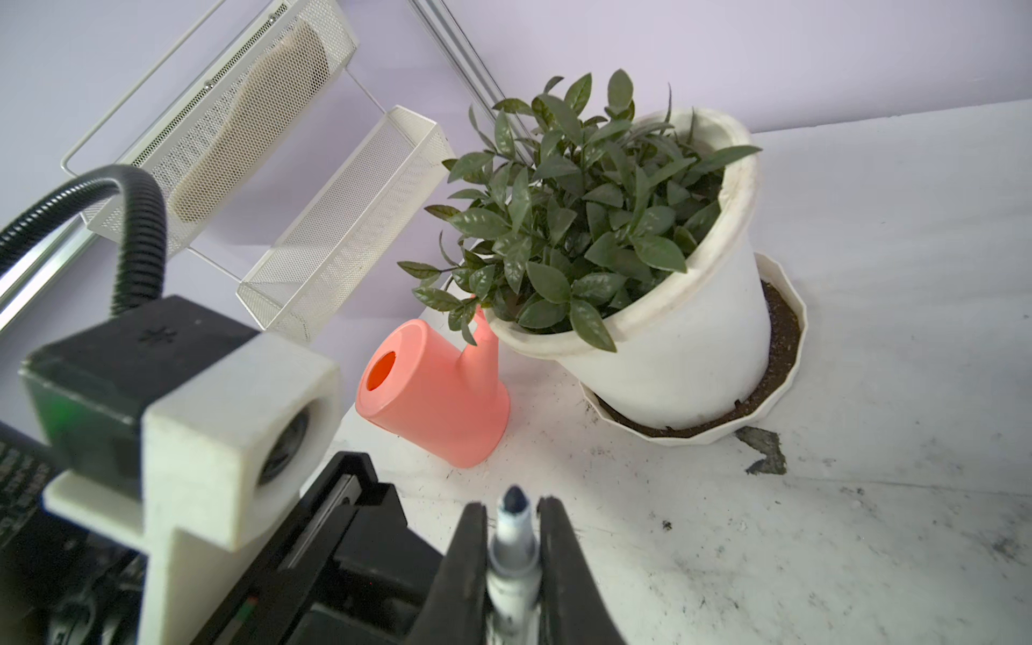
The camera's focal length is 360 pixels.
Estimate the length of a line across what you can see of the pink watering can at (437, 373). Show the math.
Actual size ≈ 13.9 cm
Edge pixels: (382, 344), (509, 410)
Apparent size = √((509 − 382)² + (410 − 344)²) = 143 px
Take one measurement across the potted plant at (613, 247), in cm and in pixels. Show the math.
Actual size ≈ 14.6 cm
Edge pixels: (561, 363), (675, 111)
Apparent size = √((675 − 561)² + (363 − 111)²) = 277 px
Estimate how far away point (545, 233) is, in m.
0.169
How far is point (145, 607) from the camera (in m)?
0.078
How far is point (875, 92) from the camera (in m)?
0.297
